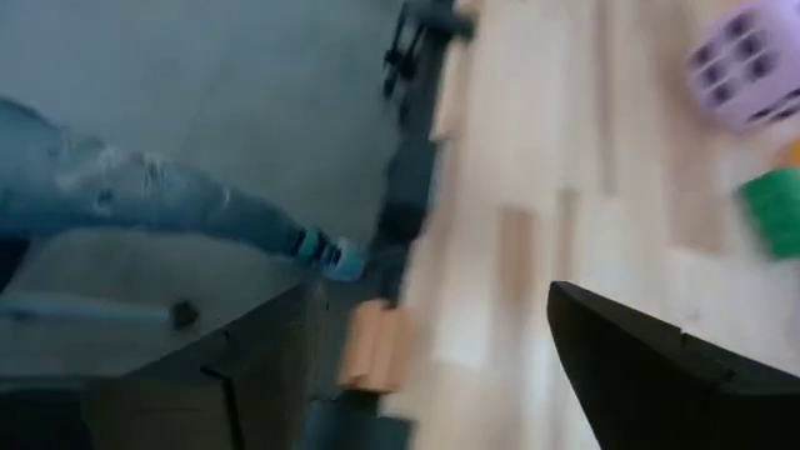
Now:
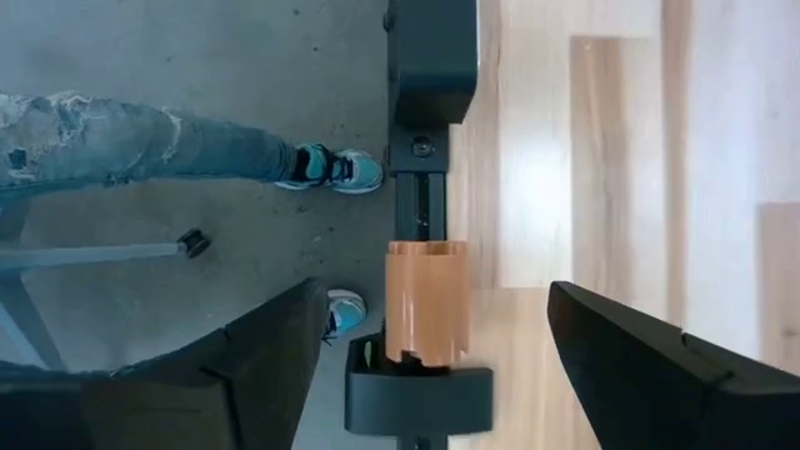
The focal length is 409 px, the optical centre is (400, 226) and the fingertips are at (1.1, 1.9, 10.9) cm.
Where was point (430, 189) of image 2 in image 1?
[395, 277]
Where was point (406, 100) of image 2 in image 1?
[389, 217]
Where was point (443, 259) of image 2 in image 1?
[393, 316]
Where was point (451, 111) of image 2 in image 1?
[414, 231]
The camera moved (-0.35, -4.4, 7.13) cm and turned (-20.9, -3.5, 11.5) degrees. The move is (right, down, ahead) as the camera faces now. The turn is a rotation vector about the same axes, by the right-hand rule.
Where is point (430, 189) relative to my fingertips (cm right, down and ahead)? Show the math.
In image 1: (395, 277)
Lens distortion: small
With the camera's turn undone = (395, 277) rotated by (20.9, 3.5, -11.5) degrees = (415, 124)
Parallax in y = 124 - 189 = -65 px
Pixels from centre = 124 - 226 = -102 px
Depth = (focal length · move down - pixels from centre · move ahead) / parallax = (409 · (-4.4) - (-102) · 7.13) / (-65) = (-1799.6 - (-727.26)) / (-65) = -1072.34 / (-65) = 16.5 cm
Right of the camera = (x - centre x) · depth / focal length = (430 - 400) · 16.5 / 409 = 1.2 cm
Down from the camera = (y - centre y) · depth / focal length = (189 - 226) · 16.5 / 409 = -1.5 cm
Offset = (right, down, depth) - fingertips = (1.2, -1.5, 16.5) - (1.1, 1.9, 10.9) = (0.1, -3.4, 5.6) cm
Between the fingers? no
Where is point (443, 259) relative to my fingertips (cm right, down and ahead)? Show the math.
In image 1: (393, 316)
Lens distortion: small
With the camera's turn undone = (393, 316) rotated by (20.9, 3.5, -11.5) degrees = (421, 163)
Parallax in y = 163 - 259 = -96 px
Pixels from centre = 163 - 226 = -63 px
Depth = (focal length · move down - pixels from centre · move ahead) / parallax = (409 · (-4.4) - (-63) · 7.13) / (-96) = (-1799.6 - (-449.19)) / (-96) = -1350.41 / (-96) = 14.1 cm
Right of the camera = (x - centre x) · depth / focal length = (443 - 400) · 14.1 / 409 = 1.5 cm
Down from the camera = (y - centre y) · depth / focal length = (259 - 226) · 14.1 / 409 = 1.1 cm
Offset = (right, down, depth) - fingertips = (1.5, 1.1, 14.1) - (1.1, 1.9, 10.9) = (0.4, -0.8, 3.2) cm
Between the fingers? no
